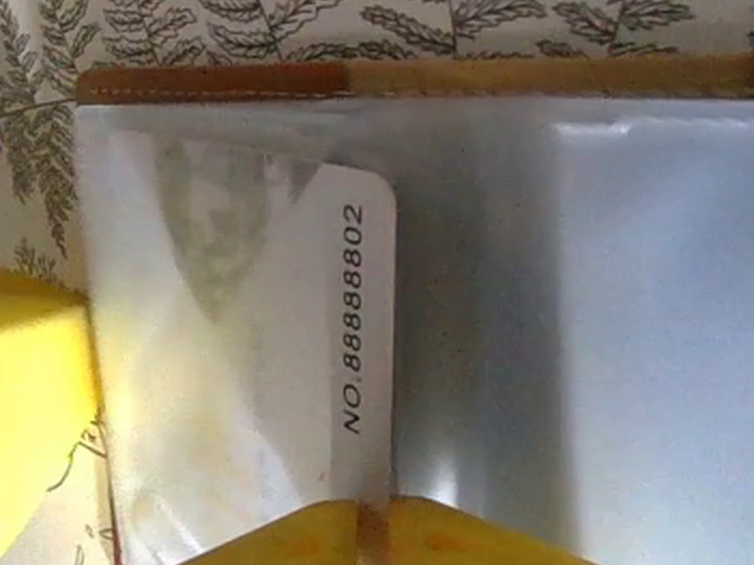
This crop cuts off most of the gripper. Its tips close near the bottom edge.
the card holder at <699, 353> side relative to gripper (left/right): right
